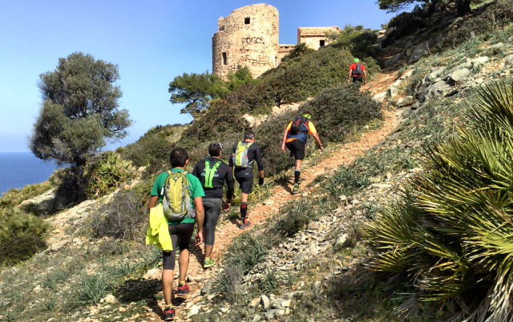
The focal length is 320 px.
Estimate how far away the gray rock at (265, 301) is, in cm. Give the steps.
Edge pixels: (263, 294), (267, 309)
Real size ≈ 18.9 cm
Size in pixels = √((267 − 263)² + (309 − 294)²) = 16 px
Depth = focal length × real size ÷ size in pixels = 320 × 18.9 ÷ 16 = 378.0 cm
